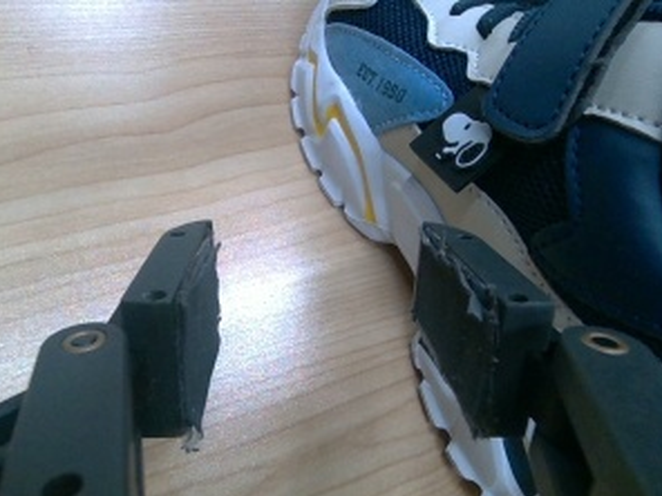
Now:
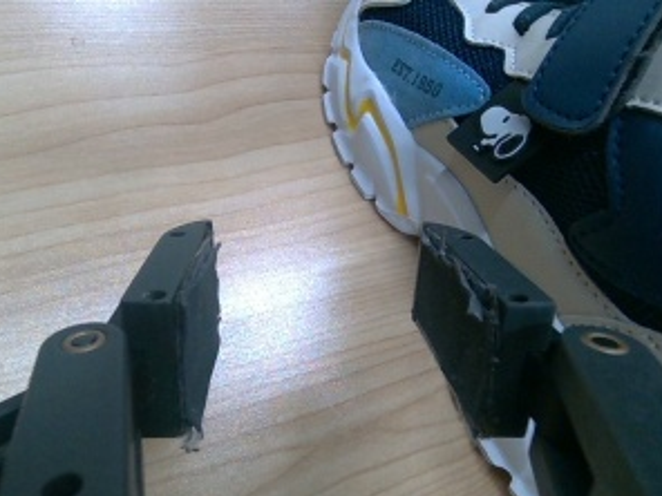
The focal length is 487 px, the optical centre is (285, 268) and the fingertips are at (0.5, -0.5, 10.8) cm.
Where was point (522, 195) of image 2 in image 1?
[486, 204]
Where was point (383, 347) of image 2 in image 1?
[356, 358]
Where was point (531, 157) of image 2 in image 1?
[492, 166]
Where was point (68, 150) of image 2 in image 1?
[22, 165]
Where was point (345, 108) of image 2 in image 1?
[312, 113]
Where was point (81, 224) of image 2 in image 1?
[36, 242]
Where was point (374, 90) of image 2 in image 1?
[340, 95]
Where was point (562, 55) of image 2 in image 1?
[521, 60]
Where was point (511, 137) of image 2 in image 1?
[471, 145]
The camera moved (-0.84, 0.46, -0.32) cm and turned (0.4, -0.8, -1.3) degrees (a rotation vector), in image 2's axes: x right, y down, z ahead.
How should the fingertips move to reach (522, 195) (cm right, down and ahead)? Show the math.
Match in image 1: (486, 204)
Lens distortion: small
Without the rotation = (486, 204) rotated by (-0.4, 0.8, 1.3) degrees = (495, 212)
Disparity in x = 495 - 522 = -27 px
Pixels from centre = 495 - 285 = 210 px
Depth = (focal length · move right - pixels from centre · move ahead) / disparity = (487 · (-0.84) - 210 · (-0.32)) / (-27) = (-409.08 - (-67.2)) / (-27) = -341.88 / (-27) = 12.7 cm
Right of the camera = (x - centre x) · depth / focal length = (522 - 285) · 12.7 / 487 = 6.2 cm
Down from the camera = (y - centre y) · depth / focal length = (195 - 268) · 12.7 / 487 = -1.9 cm
Offset = (right, down, depth) - fingertips = (6.2, -1.9, 12.7) - (0.5, -0.5, 10.8) = (5.7, -1.4, 1.9) cm
Between the fingers? no
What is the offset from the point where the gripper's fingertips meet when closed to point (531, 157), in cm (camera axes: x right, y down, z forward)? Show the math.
Match in image 1: (492, 166)
Lens distortion: small
Without the rotation = (492, 166) rotated by (-0.4, 0.8, 1.3) degrees = (502, 174)
Disparity in x = 502 - 531 = -29 px
Pixels from centre = 502 - 285 = 217 px
Depth = (focal length · move right - pixels from centre · move ahead) / disparity = (487 · (-0.84) - 217 · (-0.32)) / (-29) = (-409.08 - (-69.44)) / (-29) = -339.64 / (-29) = 11.7 cm
Right of the camera = (x - centre x) · depth / focal length = (531 - 285) · 11.7 / 487 = 5.9 cm
Down from the camera = (y - centre y) · depth / focal length = (157 - 268) · 11.7 / 487 = -2.7 cm
Offset = (right, down, depth) - fingertips = (5.9, -2.7, 11.7) - (0.5, -0.5, 10.8) = (5.4, -2.2, 0.9) cm
Between the fingers? no
